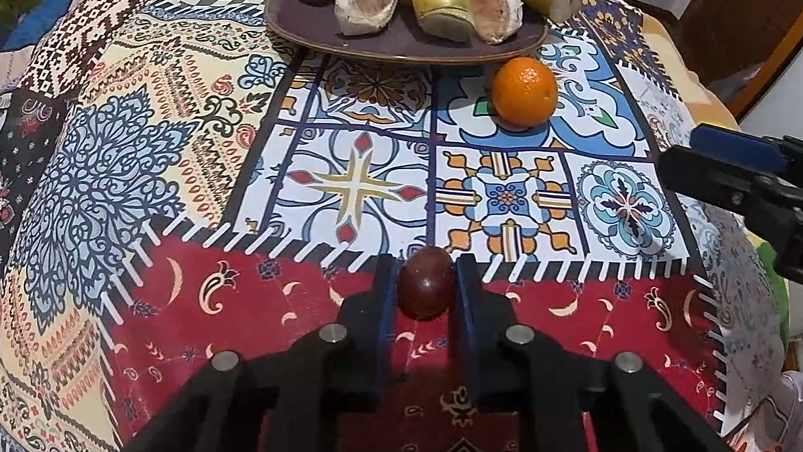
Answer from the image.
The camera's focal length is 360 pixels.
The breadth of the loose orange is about 1.4 inches.
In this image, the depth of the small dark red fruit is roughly 4.4 inches.
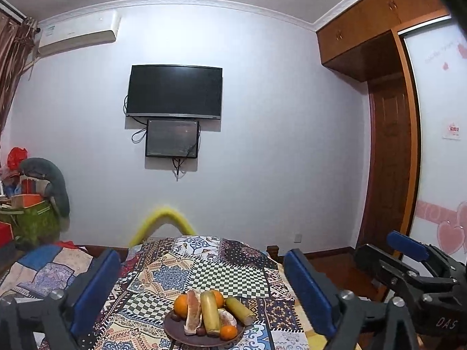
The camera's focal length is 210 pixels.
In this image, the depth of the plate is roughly 14.8 inches.
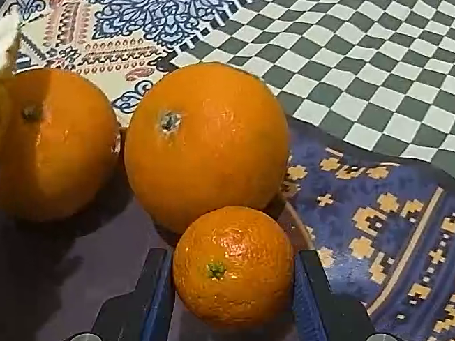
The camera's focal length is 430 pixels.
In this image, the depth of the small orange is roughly 4.2 inches.
